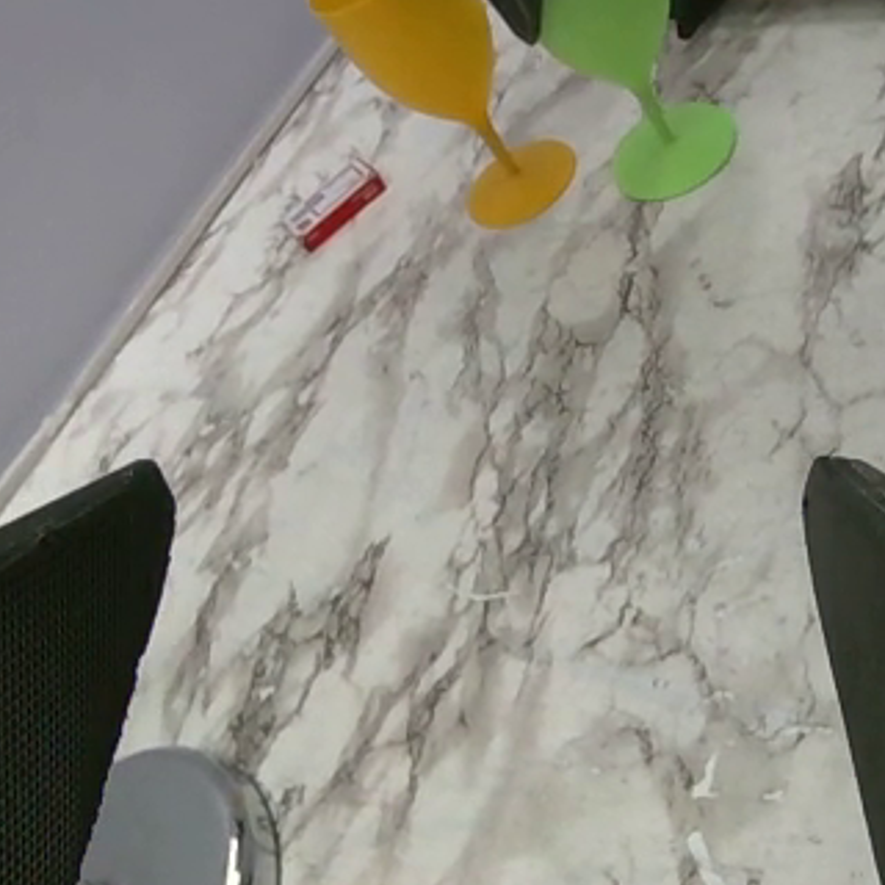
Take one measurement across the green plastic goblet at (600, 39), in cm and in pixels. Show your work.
True span ≈ 5.9 cm
Opposite edges: (558, 57), (668, 12)
Span in pixels = √((668 - 558)² + (57 - 12)²) = 119 px
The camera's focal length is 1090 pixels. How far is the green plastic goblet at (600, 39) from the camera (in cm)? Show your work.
Depth = focal length × true span / span in pixels = 1090 × 5.9 / 119 = 54.0 cm
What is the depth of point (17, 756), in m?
0.103
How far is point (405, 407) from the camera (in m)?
0.590
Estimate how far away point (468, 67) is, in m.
0.585
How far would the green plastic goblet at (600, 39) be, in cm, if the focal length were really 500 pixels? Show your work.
Depth = focal length × true span / span in pixels = 500 × 5.9 / 119 = 24.8 cm
